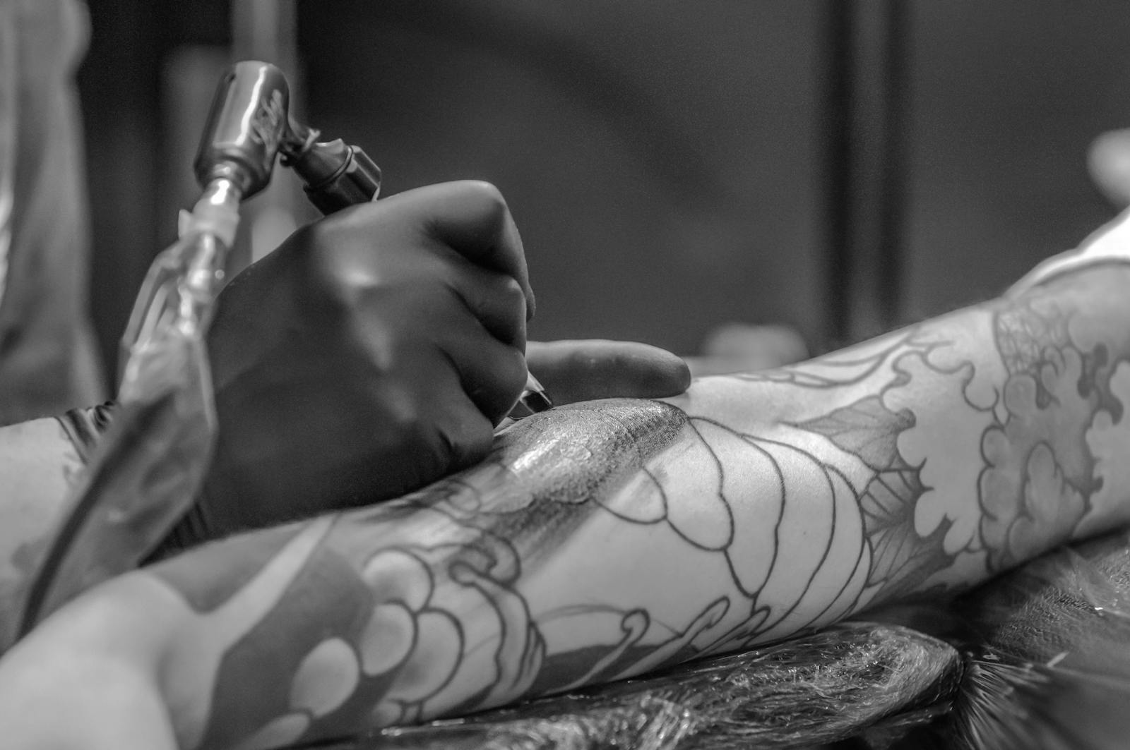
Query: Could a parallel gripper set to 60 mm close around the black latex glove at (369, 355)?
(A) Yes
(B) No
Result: (B) No
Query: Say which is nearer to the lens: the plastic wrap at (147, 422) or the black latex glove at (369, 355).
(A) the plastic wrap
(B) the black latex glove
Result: (A) the plastic wrap
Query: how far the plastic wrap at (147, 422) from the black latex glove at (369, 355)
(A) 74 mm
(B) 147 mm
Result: (A) 74 mm
